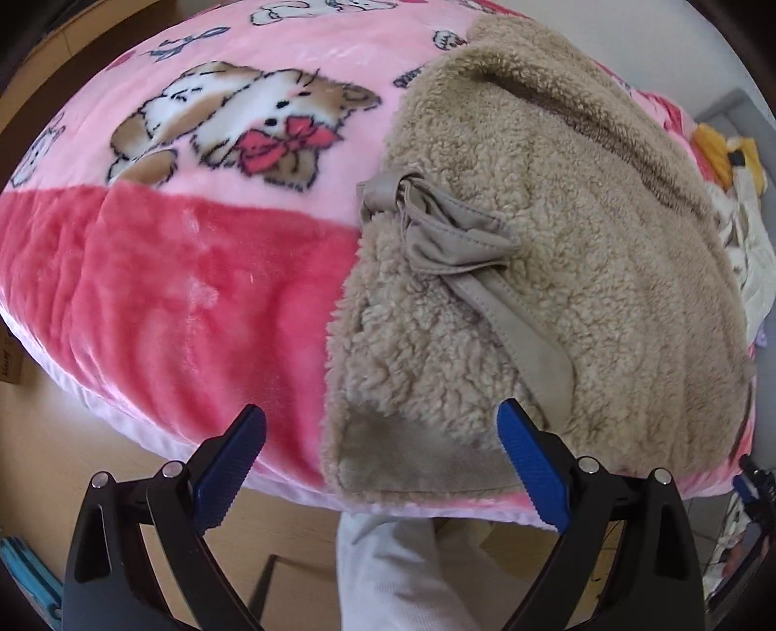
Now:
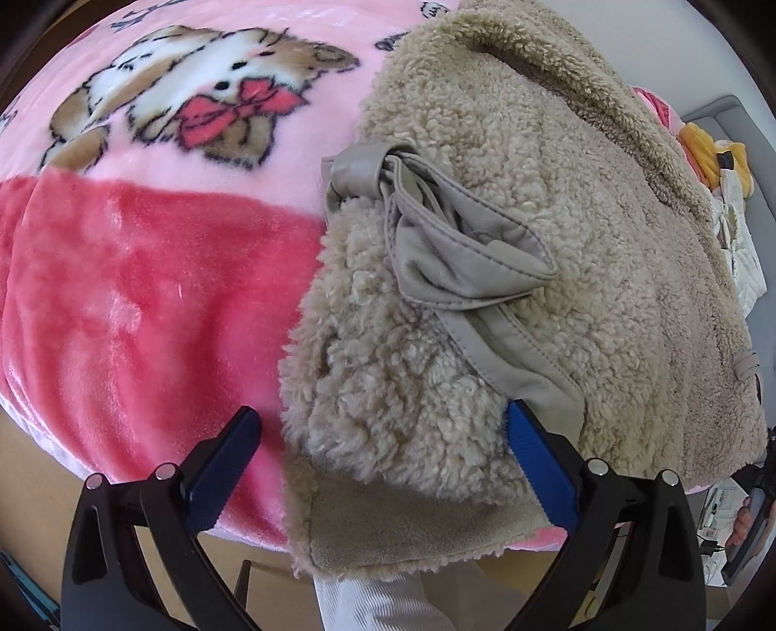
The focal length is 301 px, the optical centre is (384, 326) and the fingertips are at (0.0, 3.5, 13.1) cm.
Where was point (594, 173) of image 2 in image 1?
[581, 181]
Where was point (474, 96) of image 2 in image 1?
[473, 126]
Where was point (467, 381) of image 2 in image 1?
[463, 334]
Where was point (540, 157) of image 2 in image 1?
[525, 172]
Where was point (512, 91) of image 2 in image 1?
[507, 118]
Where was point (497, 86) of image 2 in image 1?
[494, 114]
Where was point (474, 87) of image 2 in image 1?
[474, 117]
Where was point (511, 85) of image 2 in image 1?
[507, 112]
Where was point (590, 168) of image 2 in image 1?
[577, 177]
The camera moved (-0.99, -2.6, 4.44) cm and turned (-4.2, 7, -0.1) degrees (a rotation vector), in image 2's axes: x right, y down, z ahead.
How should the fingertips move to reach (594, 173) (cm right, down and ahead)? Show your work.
Same point in image 1: (581, 181)
Lens distortion: too large to triangulate
Depth by eye ≈ 16.2 cm
Right of the camera ≈ 15.8 cm
Down from the camera ≈ -11.5 cm
From the fingertips = (right, down, depth) - fingertips = (15.8, -11.5, 16.2) - (0.0, 3.5, 13.1) = (15.8, -15.0, 3.1) cm
Is that point where the fingertips would close? no
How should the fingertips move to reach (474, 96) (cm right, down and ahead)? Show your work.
Same point in image 1: (473, 126)
Lens distortion: large, but it has little effect on this depth
Corrected for the turn = (473, 126) rotated by (4.2, -7, 0.1) degrees = (438, 99)
Shift in x = 438 - 474 = -36 px
Pixels from centre = 438 - 384 = 54 px
Depth = (focal length × move right - pixels from centre × move ahead) / shift = (301 × (-0.99) - 54 × 4.44) / (-36) = (-297.99 - 239.76) / (-36) = -537.75 / (-36) = 14.9 cm
Right of the camera ≈ 6.0 cm
Down from the camera ≈ -15.2 cm
From the fingertips = (right, down, depth) - fingertips = (6.0, -15.2, 14.9) - (0.0, 3.5, 13.1) = (6.0, -18.7, 1.8) cm
Is that point where the fingertips would close? no
